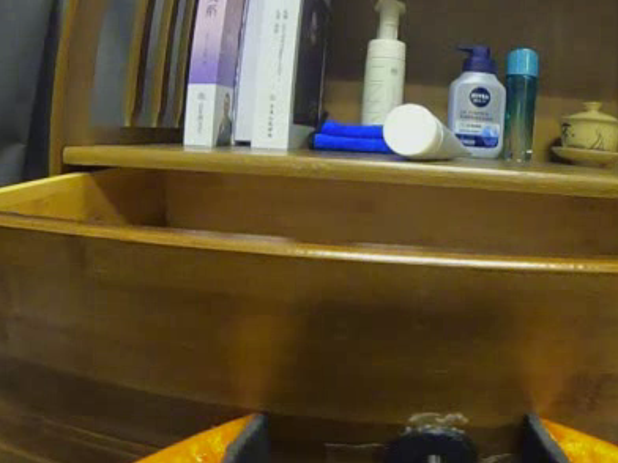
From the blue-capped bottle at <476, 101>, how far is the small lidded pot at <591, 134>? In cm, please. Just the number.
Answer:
14.2
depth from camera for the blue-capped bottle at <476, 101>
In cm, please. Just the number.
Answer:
50.7
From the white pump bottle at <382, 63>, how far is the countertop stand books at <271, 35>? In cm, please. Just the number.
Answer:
13.9
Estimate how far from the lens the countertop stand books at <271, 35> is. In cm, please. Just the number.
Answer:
44.2
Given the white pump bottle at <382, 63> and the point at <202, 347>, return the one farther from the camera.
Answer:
white pump bottle at <382, 63>
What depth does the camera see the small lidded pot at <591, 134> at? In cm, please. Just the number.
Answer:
50.5
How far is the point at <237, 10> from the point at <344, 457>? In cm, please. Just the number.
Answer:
46.0
